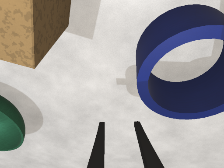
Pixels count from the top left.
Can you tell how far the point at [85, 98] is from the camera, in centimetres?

about 23.0 centimetres

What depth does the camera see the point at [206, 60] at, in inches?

about 6.9 inches

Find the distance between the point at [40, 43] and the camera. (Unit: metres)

about 0.105 metres

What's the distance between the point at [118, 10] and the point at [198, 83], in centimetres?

about 11.5 centimetres

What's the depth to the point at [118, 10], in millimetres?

about 153 millimetres

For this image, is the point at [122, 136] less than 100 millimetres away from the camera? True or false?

false

